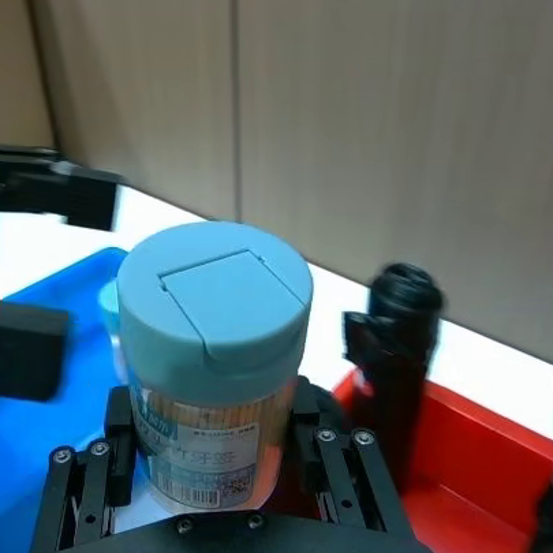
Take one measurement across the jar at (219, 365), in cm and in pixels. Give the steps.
Physical size ~ 4.0 cm
Edge pixels: (128, 370), (300, 362)
Apparent size = sqrt((300 - 128)**2 + (370 - 362)**2) = 172 px
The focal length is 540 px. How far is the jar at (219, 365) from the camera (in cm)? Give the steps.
Distance = focal length * physical size / apparent size = 540 * 4.0 / 172 = 12.6 cm
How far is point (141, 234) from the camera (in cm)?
68.2
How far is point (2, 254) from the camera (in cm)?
65.4
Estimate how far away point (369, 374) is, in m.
0.307
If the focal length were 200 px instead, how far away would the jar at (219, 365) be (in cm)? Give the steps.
Distance = focal length * physical size / apparent size = 200 * 4.0 / 172 = 4.7 cm
